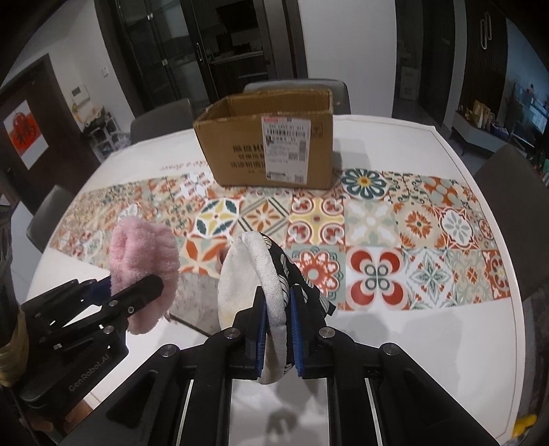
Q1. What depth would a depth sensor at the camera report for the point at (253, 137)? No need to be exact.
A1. 305 mm

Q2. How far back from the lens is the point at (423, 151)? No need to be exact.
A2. 413 mm

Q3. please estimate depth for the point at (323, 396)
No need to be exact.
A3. 188 mm

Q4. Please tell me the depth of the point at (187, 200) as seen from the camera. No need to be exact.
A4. 416 mm

